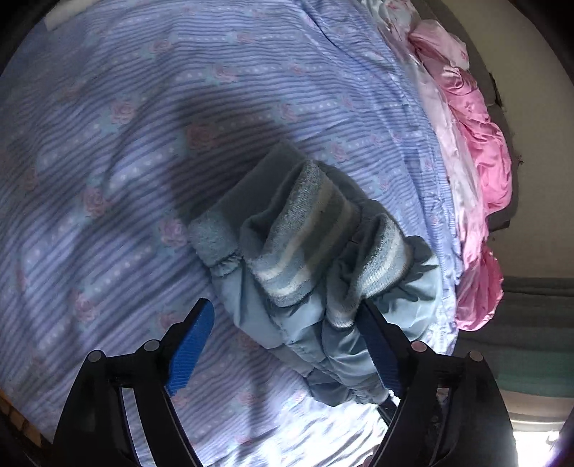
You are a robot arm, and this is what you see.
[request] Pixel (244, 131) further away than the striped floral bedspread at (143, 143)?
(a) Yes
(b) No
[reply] a
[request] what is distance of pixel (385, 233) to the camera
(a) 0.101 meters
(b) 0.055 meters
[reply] a
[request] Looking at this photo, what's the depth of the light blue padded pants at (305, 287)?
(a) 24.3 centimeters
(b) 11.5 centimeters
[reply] b
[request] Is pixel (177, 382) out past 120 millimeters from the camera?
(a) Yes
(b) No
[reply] b
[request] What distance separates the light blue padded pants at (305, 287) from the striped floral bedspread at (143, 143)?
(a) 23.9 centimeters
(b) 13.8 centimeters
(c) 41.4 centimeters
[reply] b
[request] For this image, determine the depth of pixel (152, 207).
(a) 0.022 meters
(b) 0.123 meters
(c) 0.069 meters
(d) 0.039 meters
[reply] b
